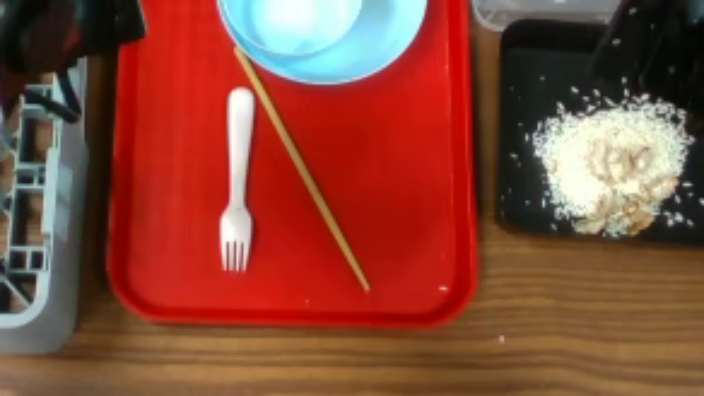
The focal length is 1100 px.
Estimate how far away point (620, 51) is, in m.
0.65
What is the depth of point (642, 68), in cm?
63.1
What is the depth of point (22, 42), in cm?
47.6
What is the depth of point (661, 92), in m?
0.62
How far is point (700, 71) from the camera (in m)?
0.62
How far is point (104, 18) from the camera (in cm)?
64.9
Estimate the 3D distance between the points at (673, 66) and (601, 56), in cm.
4.2
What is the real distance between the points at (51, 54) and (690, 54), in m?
0.37
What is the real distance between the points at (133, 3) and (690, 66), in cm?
32.2
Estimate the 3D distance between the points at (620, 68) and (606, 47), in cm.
1.5
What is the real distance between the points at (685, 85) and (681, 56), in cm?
1.7
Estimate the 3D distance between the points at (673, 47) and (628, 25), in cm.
3.1
